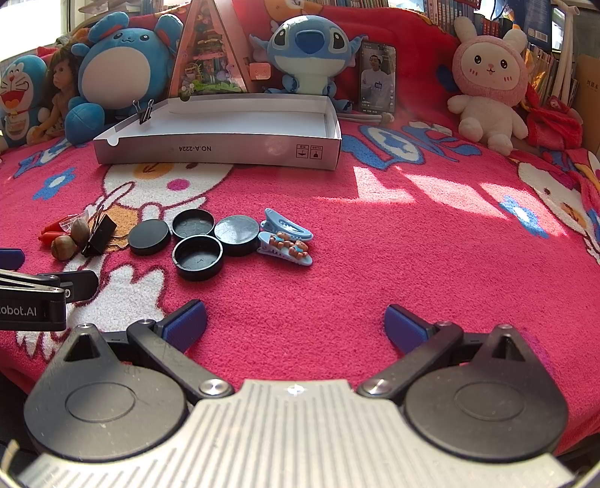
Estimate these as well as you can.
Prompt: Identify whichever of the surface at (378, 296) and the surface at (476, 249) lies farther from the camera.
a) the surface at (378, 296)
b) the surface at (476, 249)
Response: b

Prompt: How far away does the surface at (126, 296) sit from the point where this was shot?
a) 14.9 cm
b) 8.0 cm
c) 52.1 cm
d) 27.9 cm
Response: a

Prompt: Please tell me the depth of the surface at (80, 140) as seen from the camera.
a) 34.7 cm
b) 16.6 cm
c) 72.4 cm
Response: a

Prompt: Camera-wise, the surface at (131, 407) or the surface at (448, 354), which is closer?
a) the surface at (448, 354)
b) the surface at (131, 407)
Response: b

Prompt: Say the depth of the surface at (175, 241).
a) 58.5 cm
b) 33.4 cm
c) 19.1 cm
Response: c

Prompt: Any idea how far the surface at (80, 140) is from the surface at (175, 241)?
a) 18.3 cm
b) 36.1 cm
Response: b

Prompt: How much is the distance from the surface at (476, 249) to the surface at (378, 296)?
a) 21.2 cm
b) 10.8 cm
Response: b

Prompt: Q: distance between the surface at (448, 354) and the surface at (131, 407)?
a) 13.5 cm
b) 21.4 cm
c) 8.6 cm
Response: c

